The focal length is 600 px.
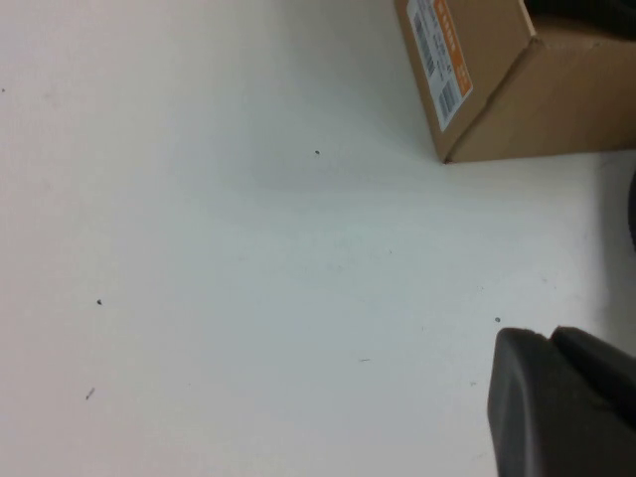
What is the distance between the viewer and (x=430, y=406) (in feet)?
1.17

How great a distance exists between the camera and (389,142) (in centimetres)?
42.2

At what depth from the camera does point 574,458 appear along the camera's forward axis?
2.63 inches

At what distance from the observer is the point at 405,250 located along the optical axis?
0.39 metres

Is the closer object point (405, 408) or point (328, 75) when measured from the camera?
point (405, 408)

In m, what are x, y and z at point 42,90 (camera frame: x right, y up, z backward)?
(-0.173, 0.103, -0.388)

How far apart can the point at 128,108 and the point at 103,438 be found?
8.10 inches

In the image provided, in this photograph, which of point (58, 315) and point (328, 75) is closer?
point (58, 315)

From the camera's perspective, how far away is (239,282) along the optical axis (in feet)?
1.20

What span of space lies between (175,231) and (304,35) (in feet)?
0.59

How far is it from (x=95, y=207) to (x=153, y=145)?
0.180ft

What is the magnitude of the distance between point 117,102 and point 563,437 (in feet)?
1.24

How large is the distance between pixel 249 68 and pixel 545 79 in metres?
0.20

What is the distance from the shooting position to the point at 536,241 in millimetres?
414

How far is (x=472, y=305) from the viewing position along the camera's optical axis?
1.270 feet

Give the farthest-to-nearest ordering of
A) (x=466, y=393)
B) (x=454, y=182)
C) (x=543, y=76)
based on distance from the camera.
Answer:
(x=454, y=182), (x=466, y=393), (x=543, y=76)

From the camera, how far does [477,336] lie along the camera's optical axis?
38.0cm

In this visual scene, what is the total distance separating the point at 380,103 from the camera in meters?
0.43

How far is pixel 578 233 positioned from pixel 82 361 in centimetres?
33.2

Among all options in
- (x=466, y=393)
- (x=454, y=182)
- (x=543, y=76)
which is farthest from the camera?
(x=454, y=182)

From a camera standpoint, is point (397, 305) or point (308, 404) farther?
point (397, 305)

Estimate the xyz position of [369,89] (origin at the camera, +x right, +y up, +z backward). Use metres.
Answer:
(0.040, 0.117, -0.435)

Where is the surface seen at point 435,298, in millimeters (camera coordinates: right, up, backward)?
(78, -30, -384)
